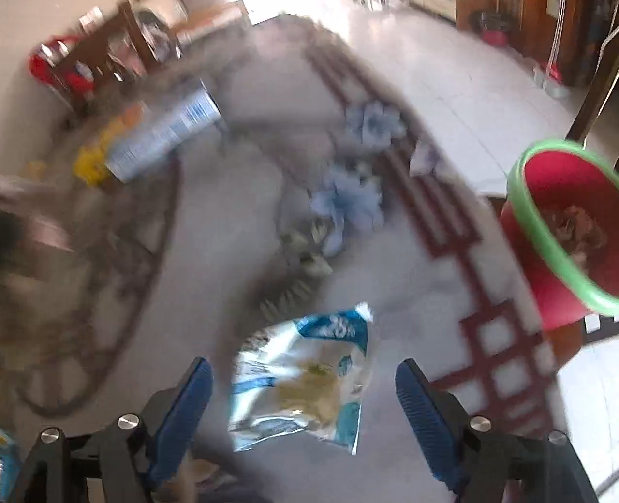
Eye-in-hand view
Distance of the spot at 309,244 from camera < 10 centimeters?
no
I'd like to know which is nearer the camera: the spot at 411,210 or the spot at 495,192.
the spot at 411,210
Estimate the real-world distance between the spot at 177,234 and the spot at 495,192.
around 118.4 centimeters
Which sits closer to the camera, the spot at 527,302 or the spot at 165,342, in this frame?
the spot at 527,302
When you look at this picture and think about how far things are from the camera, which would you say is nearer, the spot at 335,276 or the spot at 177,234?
the spot at 335,276
